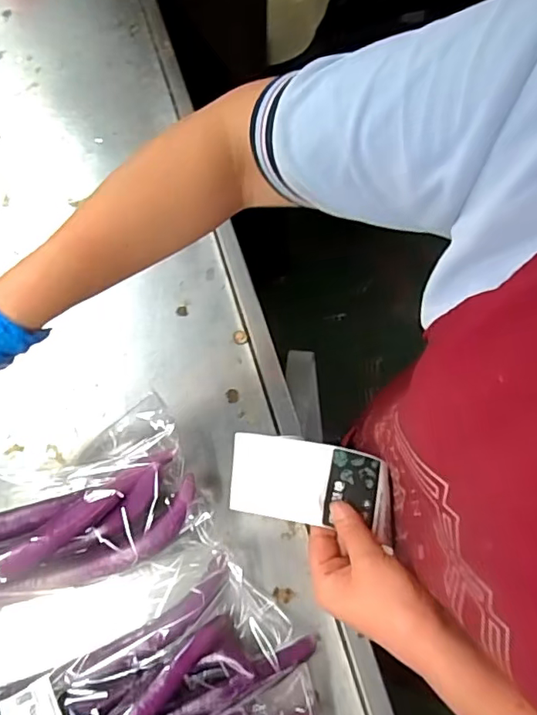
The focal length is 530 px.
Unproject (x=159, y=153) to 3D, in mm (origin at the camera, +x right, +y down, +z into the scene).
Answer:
(-75, -137, 348)

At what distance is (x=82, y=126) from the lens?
2.240ft

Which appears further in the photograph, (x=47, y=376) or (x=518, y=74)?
(x=47, y=376)

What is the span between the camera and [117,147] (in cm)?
69.0

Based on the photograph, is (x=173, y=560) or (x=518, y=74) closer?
(x=518, y=74)

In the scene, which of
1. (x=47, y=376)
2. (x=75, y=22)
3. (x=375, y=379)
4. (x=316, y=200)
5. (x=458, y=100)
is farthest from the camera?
(x=375, y=379)

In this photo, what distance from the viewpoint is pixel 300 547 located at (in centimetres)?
50.1

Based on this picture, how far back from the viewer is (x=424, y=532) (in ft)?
1.144

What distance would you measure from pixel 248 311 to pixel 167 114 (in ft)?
1.062

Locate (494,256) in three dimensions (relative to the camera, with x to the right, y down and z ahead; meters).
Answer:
(0.112, -0.051, 0.279)

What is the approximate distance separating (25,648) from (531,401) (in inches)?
19.56

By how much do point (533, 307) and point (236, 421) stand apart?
0.349 meters

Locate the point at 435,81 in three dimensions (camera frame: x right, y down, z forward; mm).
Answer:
(76, -130, 256)

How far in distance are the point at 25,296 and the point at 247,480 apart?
0.720 feet

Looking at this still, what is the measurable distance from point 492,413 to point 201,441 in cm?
34.5

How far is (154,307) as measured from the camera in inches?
23.42

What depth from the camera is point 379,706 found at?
1.498ft

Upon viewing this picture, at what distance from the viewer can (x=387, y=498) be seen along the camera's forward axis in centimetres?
42.2

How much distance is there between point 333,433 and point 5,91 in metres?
1.045

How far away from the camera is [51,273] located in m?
0.340

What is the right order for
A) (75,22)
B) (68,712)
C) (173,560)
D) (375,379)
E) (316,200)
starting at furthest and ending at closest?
(375,379) → (75,22) → (173,560) → (68,712) → (316,200)

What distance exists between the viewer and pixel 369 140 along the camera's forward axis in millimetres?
286

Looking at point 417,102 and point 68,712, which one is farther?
point 68,712
